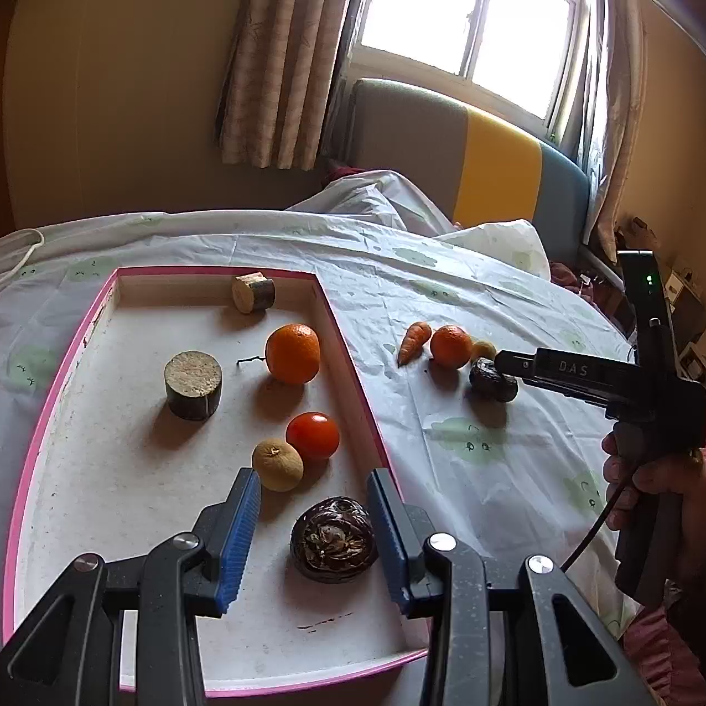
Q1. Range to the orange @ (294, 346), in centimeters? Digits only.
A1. 21.0

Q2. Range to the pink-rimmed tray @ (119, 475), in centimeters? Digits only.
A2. 16.1

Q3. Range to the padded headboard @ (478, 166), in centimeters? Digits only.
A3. 88.6

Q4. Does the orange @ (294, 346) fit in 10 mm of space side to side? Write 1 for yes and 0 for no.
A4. 0

